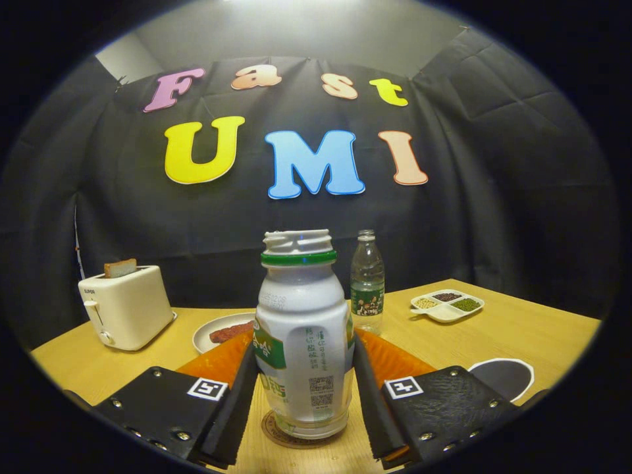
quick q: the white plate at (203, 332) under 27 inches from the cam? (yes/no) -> yes
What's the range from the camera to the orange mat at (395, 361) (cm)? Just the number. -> 8.5
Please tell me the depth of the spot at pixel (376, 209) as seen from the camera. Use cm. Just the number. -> 73.1
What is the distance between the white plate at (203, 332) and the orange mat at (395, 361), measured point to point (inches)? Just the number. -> 12.6
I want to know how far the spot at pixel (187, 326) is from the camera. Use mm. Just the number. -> 377
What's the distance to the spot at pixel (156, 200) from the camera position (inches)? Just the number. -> 22.5
